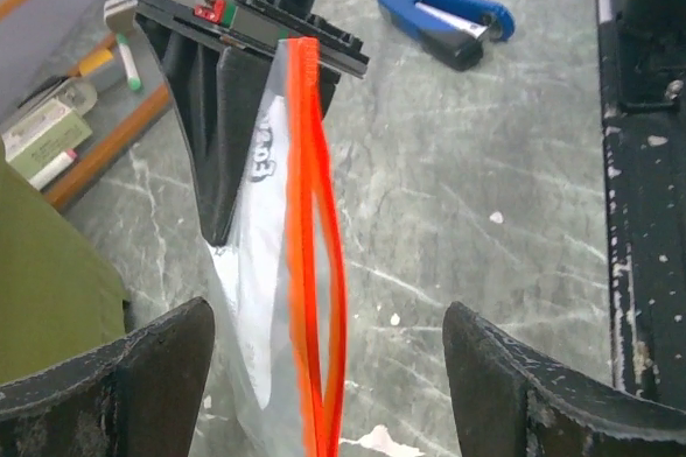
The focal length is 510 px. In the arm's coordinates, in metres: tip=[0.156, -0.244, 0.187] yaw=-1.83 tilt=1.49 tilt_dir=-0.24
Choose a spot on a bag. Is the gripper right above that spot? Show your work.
Bag: at (280, 313)
Where the gripper would land: (420, 452)
Gap right in the image: about -0.023 m
Gap up in the image: about 0.012 m
Image right, in the arm's axes = (cos(yaw), sin(yaw)) = (cos(-1.83), sin(-1.83)) = (-0.256, -0.967)
Image up, in the arm's axes = (-sin(yaw), cos(yaw)) = (0.967, -0.256)
Move = gap right * image right + gap up * image up = -0.023 * (-0.256, -0.967) + 0.012 * (0.967, -0.256) = (0.017, 0.019) m
Goal = tip + move = (0.156, -0.244) + (0.017, 0.019) = (0.173, -0.225) m
Distance to move = sqrt(0.017^2 + 0.019^2) = 0.025 m
Lined up (within 0.02 m)? 0.025 >= 0.02, so no
